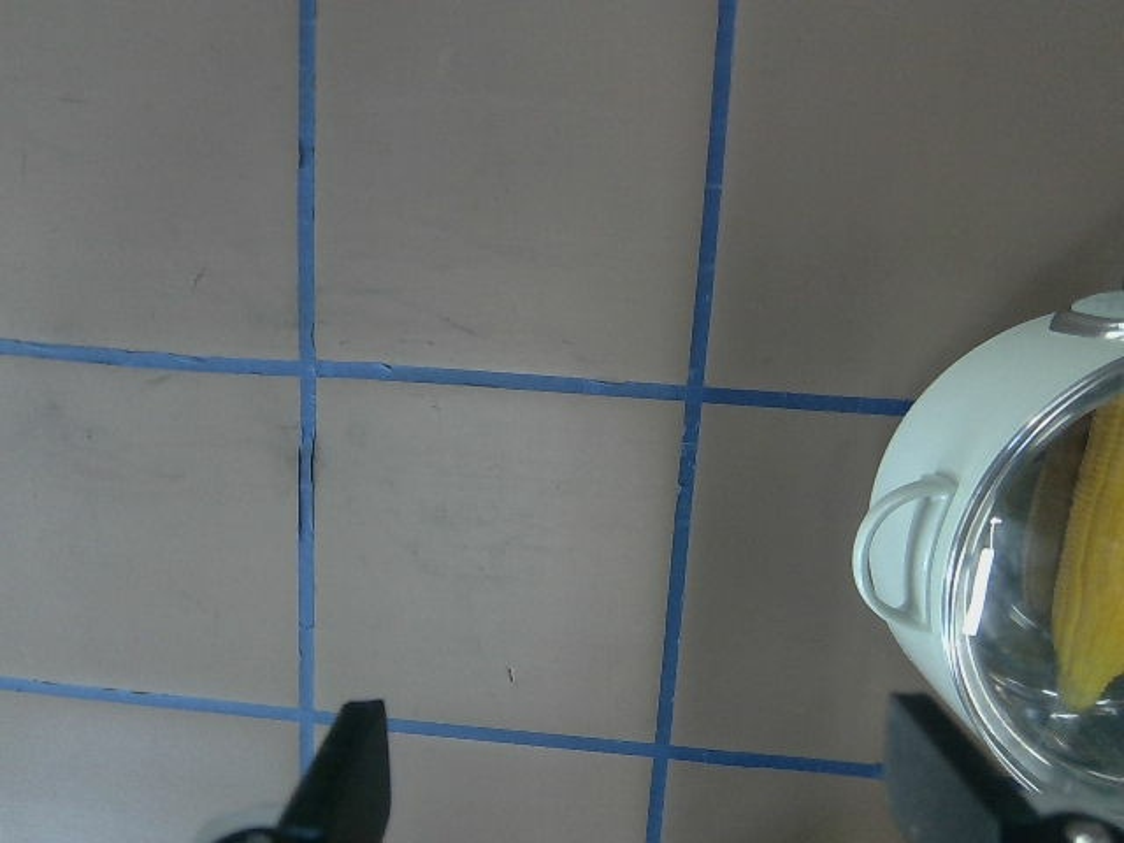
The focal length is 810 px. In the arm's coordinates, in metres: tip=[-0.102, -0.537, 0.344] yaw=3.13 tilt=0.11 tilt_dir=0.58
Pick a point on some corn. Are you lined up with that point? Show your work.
Corn: pixel (1086, 622)
Spot straight below the gripper: (636, 426)
Offset right in the picture ≈ 0.235 m
Offset up in the picture ≈ -0.091 m
Picture right, in the arm's axes = (cos(yaw), sin(yaw)) = (cos(3.13), sin(3.13)) = (-1.000, 0.012)
Picture up, in the arm's axes = (-sin(yaw), cos(yaw)) = (-0.012, -1.000)
Move = offset right × picture right + offset up × picture up = 0.235 × (-1.000, 0.012) + (-0.091) × (-0.012, -1.000) = (-0.234, 0.094) m
Goal = tip + move = (-0.102, -0.537) + (-0.234, 0.094) = (-0.336, -0.443) m
Distance to move = √((-0.234)² + 0.094²) = 0.252 m
Lined up (within 0.02 m)? 0.252 ≥ 0.02, so no
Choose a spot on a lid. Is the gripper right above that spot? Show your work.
Lid: pixel (1037, 596)
Spot straight below the gripper: (636, 426)
Offset right in the picture ≈ 0.218 m
Offset up in the picture ≈ -0.084 m
Picture right, in the arm's axes = (cos(yaw), sin(yaw)) = (cos(3.13), sin(3.13)) = (-1.000, 0.012)
Picture up, in the arm's axes = (-sin(yaw), cos(yaw)) = (-0.012, -1.000)
Move = offset right × picture right + offset up × picture up = 0.218 × (-1.000, 0.012) + (-0.084) × (-0.012, -1.000) = (-0.217, 0.087) m
Goal = tip + move = (-0.102, -0.537) + (-0.217, 0.087) = (-0.319, -0.450) m
Distance to move = √((-0.217)² + 0.087²) = 0.234 m
Lined up (within 0.02 m)? 0.234 ≥ 0.02, so no
